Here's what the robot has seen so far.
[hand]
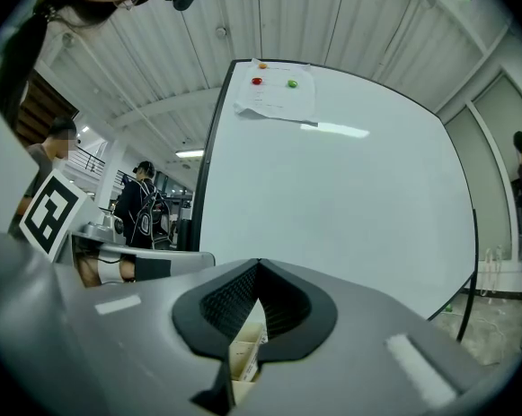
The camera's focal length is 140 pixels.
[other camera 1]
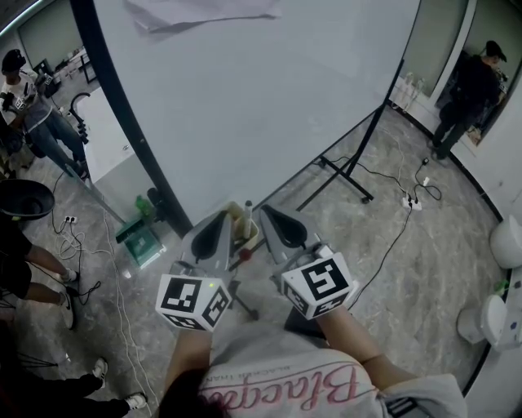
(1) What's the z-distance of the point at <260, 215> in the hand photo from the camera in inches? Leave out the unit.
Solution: 8.9
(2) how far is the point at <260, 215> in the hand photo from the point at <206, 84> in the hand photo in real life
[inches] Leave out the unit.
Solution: 65.5
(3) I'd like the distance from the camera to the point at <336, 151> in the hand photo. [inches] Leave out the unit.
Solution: 9.5
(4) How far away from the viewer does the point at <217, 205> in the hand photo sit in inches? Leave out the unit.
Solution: 9.0
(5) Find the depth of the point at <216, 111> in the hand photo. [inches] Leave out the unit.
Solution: 10.4
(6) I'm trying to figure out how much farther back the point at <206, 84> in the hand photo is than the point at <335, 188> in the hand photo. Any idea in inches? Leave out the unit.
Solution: 32.7
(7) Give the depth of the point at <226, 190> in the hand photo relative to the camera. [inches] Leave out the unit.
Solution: 9.1
